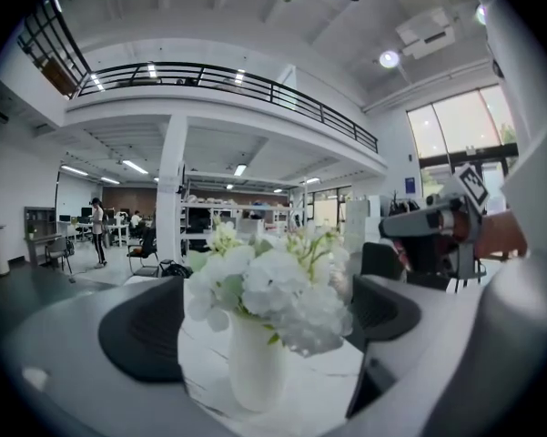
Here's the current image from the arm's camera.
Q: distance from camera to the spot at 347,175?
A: Roughly 495.7 centimeters.
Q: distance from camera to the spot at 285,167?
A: Roughly 450.2 centimeters.
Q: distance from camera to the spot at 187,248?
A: Roughly 209.8 centimeters.
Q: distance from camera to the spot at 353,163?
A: Roughly 301.5 centimeters.
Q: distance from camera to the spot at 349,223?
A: Roughly 474.2 centimeters.
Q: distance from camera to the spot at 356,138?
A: Roughly 318.0 centimeters.
